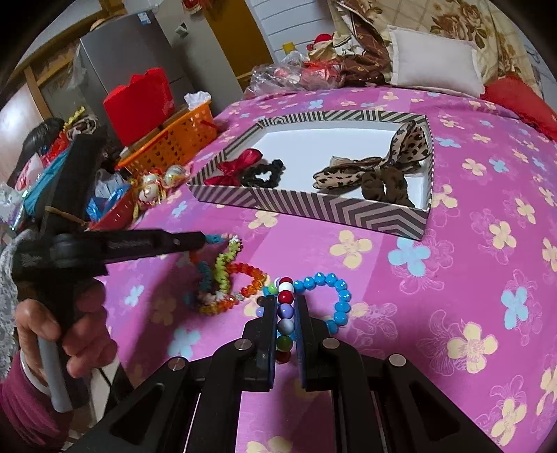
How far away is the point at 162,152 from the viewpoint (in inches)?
17.14

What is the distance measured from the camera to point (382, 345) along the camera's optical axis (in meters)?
0.124

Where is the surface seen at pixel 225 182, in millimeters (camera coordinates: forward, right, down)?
(303, -82, -98)

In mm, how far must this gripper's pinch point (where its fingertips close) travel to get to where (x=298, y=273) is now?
59

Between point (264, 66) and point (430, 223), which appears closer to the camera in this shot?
point (430, 223)

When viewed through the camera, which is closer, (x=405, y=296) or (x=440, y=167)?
(x=405, y=296)

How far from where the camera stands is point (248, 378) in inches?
2.47

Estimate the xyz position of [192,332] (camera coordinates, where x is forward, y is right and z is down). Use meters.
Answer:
(0.181, -0.084, 0.081)

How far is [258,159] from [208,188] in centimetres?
9.0

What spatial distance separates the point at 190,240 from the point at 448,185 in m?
0.283

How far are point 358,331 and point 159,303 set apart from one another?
0.216 metres

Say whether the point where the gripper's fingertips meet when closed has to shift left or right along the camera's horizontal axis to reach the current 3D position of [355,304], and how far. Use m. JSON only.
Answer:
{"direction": "right", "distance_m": 0.055}

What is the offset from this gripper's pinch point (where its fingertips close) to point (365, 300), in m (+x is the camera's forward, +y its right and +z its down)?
(0.019, 0.062, 0.003)

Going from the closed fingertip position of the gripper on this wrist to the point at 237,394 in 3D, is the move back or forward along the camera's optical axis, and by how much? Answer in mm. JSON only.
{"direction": "back", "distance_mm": 76}

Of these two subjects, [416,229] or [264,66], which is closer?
[416,229]

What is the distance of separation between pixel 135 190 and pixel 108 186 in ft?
2.688

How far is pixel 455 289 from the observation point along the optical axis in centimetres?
12.3

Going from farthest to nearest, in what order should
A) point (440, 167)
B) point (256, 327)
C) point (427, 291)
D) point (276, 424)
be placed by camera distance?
1. point (440, 167)
2. point (427, 291)
3. point (276, 424)
4. point (256, 327)

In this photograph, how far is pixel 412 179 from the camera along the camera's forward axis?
0.666ft

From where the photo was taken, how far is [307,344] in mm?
76

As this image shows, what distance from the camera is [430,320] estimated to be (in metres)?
0.119

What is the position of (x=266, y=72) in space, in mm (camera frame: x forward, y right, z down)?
(700, -58, -755)

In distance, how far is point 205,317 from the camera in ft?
0.617

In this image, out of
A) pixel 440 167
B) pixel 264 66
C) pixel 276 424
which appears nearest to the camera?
pixel 276 424

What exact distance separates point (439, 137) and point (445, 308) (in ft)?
0.946

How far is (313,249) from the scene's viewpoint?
0.639 feet

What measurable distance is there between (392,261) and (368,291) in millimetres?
34
